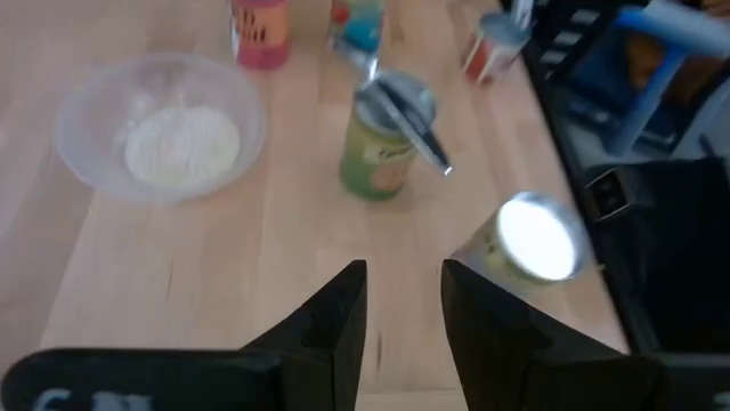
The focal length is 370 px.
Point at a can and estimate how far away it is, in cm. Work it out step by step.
Location: (526, 250)
Endpoints: (493, 215), (558, 282)
Span in pixels = √((558 − 493)² + (282 − 215)²) = 93 px
Actual span ≈ 6.0 cm
Depth = focal length × actual span / span in pixels = 370 × 6.0 / 93 = 23.9 cm
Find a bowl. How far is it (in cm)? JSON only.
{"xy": [178, 80], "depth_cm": 34.6}
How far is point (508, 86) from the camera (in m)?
0.49
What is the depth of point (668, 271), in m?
0.41
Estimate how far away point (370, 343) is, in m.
0.29
